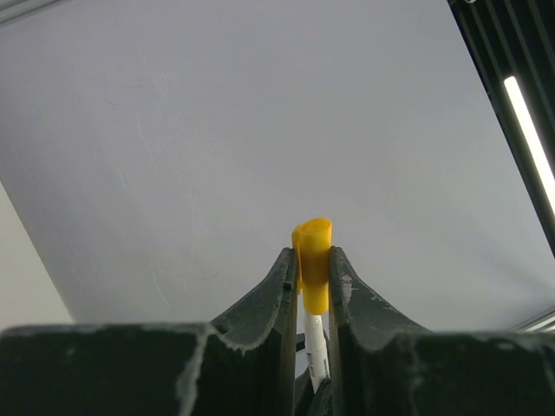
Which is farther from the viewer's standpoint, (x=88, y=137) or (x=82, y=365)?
(x=88, y=137)

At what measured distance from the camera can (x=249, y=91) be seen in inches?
30.34

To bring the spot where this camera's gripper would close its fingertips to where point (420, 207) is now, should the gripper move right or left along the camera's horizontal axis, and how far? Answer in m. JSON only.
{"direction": "right", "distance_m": 0.292}

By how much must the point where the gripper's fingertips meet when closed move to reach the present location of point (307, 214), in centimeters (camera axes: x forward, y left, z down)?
(63.0, -5.0, -0.6)

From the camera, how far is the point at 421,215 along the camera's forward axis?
0.775 m

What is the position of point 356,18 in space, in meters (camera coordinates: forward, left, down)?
(0.761, -0.165, -0.393)

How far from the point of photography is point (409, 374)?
35 mm

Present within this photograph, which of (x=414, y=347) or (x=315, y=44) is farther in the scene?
(x=315, y=44)

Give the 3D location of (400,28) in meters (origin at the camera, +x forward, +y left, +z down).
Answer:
(0.760, -0.258, -0.378)

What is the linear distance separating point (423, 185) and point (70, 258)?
2.411 ft

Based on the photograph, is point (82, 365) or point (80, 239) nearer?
point (82, 365)

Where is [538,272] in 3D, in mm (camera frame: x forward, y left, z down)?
(777, -585, 145)

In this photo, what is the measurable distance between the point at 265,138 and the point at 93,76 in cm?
35.6

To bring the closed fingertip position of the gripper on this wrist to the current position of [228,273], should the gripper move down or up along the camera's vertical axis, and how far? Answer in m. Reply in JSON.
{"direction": "down", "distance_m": 0.116}

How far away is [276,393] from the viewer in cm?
6.7

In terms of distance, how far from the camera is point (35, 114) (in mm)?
777

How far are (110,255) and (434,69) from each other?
0.769m

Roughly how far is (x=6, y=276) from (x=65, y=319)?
0.129 meters

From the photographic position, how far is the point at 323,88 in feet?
2.519

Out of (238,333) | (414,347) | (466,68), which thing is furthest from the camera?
(466,68)

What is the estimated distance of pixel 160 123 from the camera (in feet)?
2.545

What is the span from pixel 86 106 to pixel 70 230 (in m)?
0.246

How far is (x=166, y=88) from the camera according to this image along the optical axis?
2.536 feet

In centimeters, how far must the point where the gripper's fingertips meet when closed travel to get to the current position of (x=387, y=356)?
10.8

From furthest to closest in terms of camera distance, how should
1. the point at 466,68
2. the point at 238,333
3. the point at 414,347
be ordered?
the point at 466,68 → the point at 238,333 → the point at 414,347

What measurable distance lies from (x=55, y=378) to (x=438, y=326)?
2.867ft

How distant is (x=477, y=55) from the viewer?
2472 millimetres
